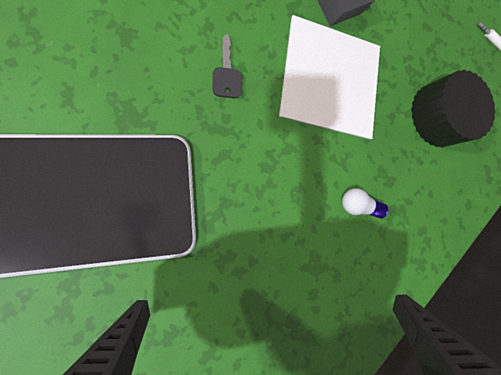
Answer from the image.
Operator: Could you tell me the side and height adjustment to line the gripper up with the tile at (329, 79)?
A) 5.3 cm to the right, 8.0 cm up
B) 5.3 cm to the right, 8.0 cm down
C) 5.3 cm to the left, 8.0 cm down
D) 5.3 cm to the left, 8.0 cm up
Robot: A) 5.3 cm to the right, 8.0 cm up
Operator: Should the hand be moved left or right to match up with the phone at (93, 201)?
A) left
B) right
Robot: A) left
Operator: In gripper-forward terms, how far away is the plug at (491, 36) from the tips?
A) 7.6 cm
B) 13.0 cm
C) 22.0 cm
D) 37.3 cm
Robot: C) 22.0 cm
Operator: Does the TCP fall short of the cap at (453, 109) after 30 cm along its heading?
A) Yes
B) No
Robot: B) No
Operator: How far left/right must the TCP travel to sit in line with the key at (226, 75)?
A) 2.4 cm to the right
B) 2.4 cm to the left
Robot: B) 2.4 cm to the left
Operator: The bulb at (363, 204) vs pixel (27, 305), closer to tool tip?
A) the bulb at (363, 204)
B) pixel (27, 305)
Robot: A) the bulb at (363, 204)
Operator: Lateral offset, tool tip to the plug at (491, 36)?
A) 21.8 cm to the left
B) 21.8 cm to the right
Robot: B) 21.8 cm to the right
